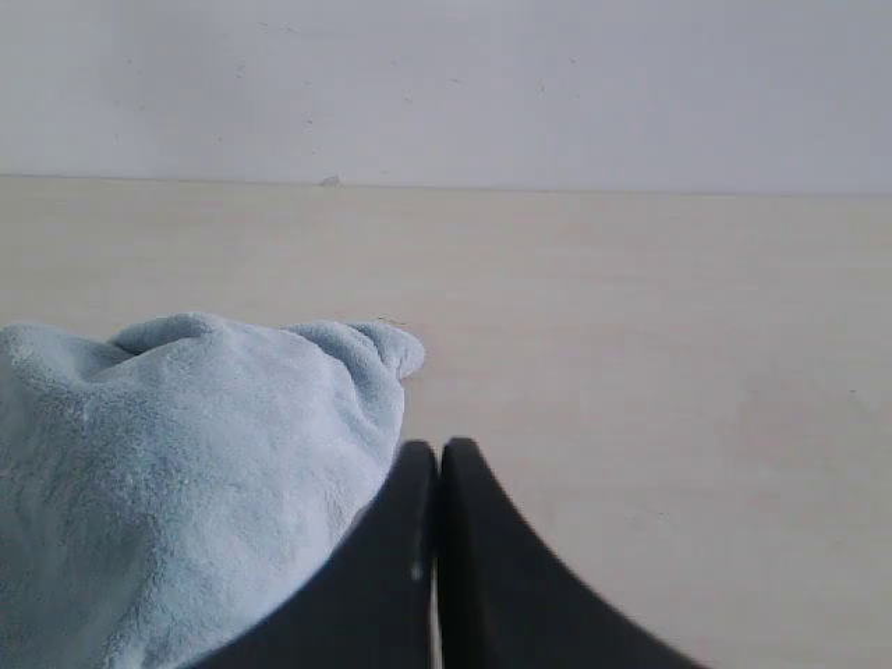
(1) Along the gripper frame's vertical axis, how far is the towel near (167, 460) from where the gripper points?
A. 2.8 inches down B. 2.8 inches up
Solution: A.
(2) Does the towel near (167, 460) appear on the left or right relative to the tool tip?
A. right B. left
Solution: B.
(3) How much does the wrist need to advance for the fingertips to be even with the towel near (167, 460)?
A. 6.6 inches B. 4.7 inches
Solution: B.
